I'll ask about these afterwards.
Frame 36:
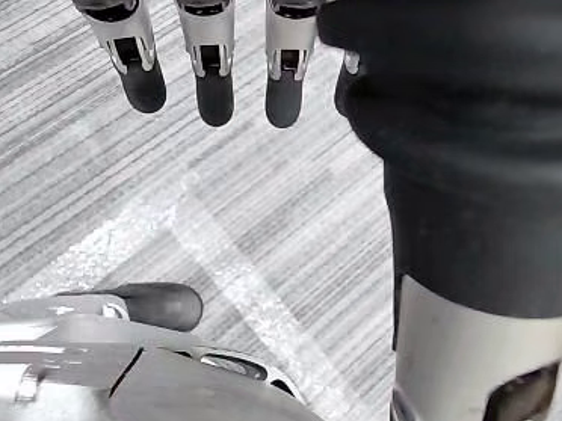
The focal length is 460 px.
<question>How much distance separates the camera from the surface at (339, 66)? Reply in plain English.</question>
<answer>About 64.3 centimetres from the camera.</answer>
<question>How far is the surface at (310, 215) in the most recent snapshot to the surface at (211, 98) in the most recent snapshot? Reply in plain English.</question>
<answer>Estimated: 41.4 centimetres.</answer>
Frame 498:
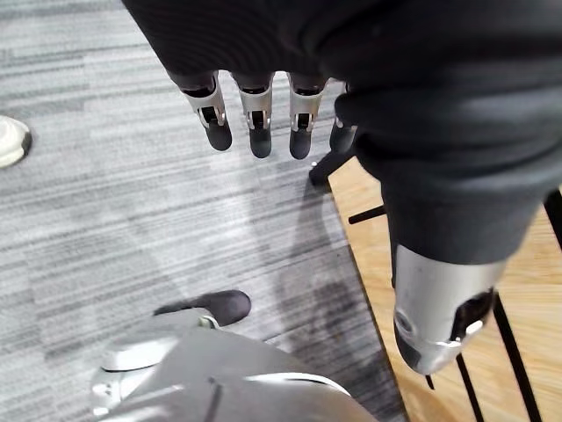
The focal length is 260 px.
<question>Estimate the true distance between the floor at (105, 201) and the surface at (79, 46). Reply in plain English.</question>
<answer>roughly 36.9 centimetres</answer>
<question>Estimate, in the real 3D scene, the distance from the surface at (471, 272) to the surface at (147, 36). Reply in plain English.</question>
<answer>About 11.5 centimetres, straight-line.</answer>
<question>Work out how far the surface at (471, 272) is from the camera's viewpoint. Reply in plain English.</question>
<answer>The camera is 6.9 centimetres from the surface at (471, 272).</answer>
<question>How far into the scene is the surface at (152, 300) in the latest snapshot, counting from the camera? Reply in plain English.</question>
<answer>The depth is 53.2 centimetres.</answer>
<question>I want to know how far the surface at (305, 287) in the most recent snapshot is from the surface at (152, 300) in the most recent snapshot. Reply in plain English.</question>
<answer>About 32.3 centimetres apart.</answer>
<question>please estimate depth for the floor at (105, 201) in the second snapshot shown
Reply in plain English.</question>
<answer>It's roughly 54.7 centimetres from the lens.</answer>
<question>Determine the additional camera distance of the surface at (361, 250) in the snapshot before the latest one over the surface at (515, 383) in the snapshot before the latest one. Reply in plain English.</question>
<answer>53.6 centimetres more distance.</answer>
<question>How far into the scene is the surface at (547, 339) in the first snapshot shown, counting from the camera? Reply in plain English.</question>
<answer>Roughly 6.9 centimetres from the viewpoint.</answer>
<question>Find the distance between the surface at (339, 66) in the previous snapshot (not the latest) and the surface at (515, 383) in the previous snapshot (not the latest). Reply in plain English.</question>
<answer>My estimate is 61.5 centimetres.</answer>
